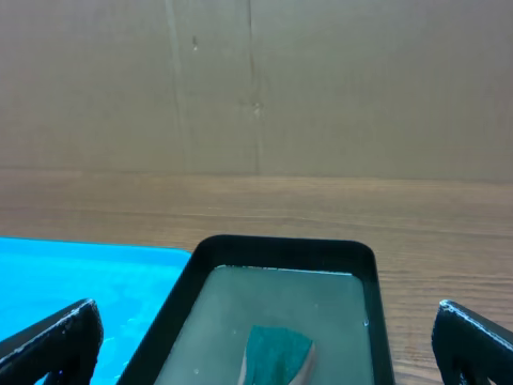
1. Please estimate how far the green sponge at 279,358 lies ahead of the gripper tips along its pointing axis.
Ignoring sideways offset, the green sponge at 279,358 is ahead of the fingertips along the tool axis by 11.4 centimetres.
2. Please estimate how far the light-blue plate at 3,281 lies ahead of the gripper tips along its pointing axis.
Ignoring sideways offset, the light-blue plate at 3,281 is ahead of the fingertips along the tool axis by 25.0 centimetres.
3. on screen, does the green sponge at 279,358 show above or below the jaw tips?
The green sponge at 279,358 appears below the jaw tips in the camera image.
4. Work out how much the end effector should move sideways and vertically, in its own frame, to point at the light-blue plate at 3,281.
Aligning the claw with the light-blue plate at 3,281 in the gripper's own frame takes 31.0 centimetres to the left and 19.4 centimetres down.
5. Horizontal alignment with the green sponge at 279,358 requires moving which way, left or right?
Aligning the TCP with the green sponge at 279,358 requires a shift to the right.
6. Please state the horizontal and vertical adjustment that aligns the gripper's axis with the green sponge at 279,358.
In the gripper's frame, pointing the fingers straight at the green sponge at 279,358 calls for a shift of 1.0 centimetres to the right and 15.3 centimetres down.
